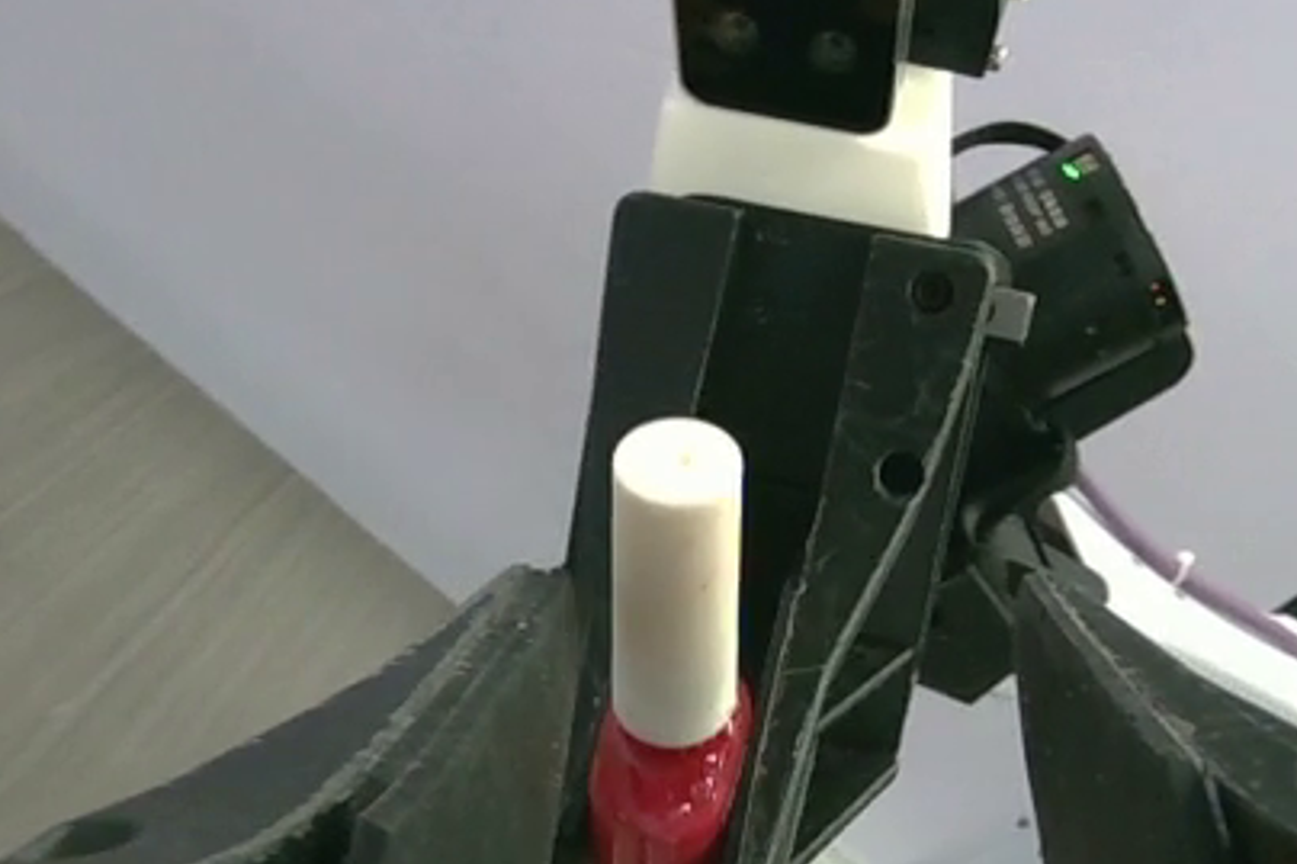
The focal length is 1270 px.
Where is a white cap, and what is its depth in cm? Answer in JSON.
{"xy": [678, 467], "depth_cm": 14.3}
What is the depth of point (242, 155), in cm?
76.3
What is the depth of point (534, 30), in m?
0.718
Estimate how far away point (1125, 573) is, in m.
0.407
